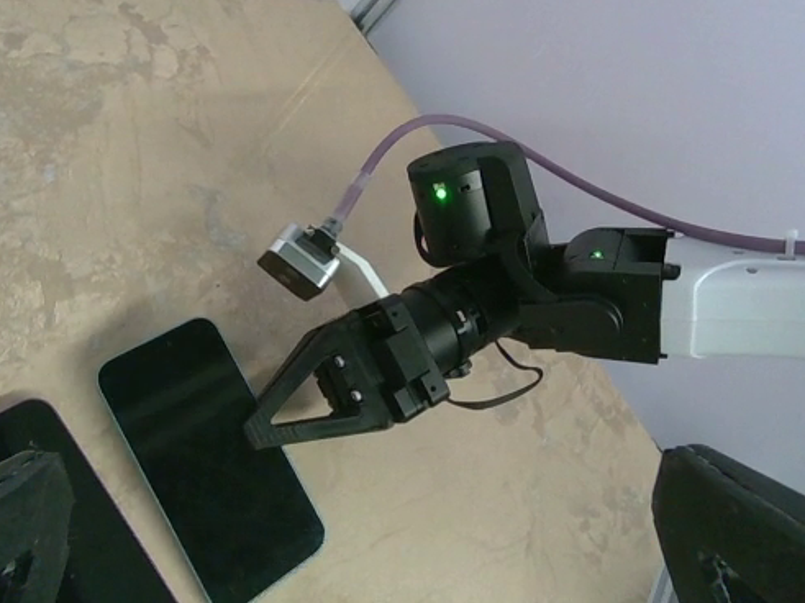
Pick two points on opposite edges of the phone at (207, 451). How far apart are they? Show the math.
Physical span ≈ 14.9 cm
Edge pixels: (149, 340), (275, 580)
Apparent span = √((275 - 149)² + (580 - 340)²) = 271 px
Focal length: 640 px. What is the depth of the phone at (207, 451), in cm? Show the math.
Distance = focal length × physical span / apparent span = 640 × 14.9 / 271 = 35.2 cm
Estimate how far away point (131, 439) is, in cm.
33.5
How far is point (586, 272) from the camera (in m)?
0.36
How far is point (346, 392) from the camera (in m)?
0.36
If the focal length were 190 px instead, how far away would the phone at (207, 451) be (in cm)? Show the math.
Distance = focal length × physical span / apparent span = 190 × 14.9 / 271 = 10.4 cm
